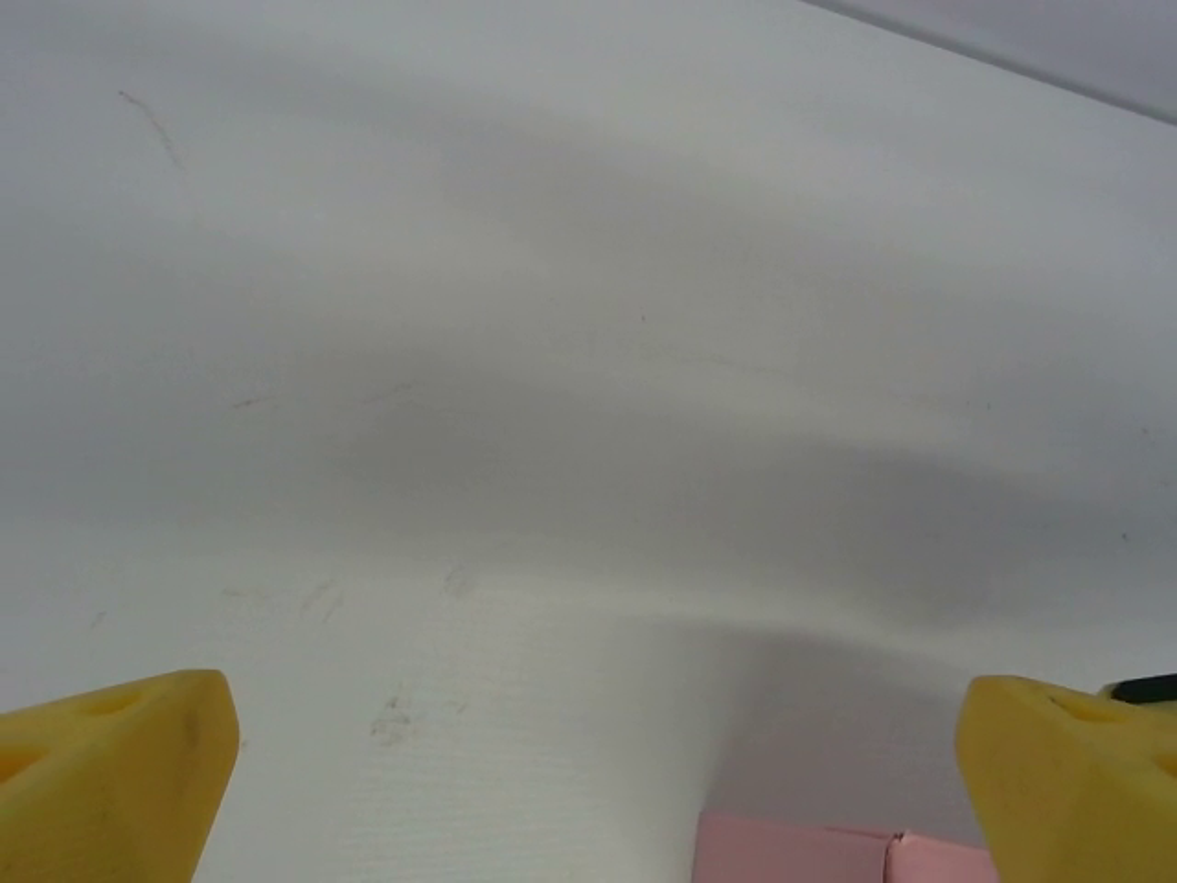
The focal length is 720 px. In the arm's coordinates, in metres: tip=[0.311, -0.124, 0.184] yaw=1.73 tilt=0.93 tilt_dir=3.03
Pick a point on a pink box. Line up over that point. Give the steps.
Pink box: pixel (738, 850)
Going straight down, the gripper lands at: (432, 744)
Offset right in the image ≈ 0.096 m
Offset up in the image ≈ -0.032 m
Image right, in the arm's axes = (cos(yaw), sin(yaw)) = (cos(1.73), sin(1.73)) = (-0.159, 0.987)
Image up, in the arm's axes = (-sin(yaw), cos(yaw)) = (-0.987, -0.159)
Move = offset right * image right + offset up * image up = 0.096 * (-0.159, 0.987) + (-0.032) * (-0.987, -0.159) = (0.016, 0.100) m
Goal = tip + move = (0.311, -0.124) + (0.016, 0.100) = (0.327, -0.024) m
Length of the move = sqrt(0.016^2 + 0.100^2) = 0.101 m
Already lined up (within 0.02 m)? 0.101 >= 0.02, so no
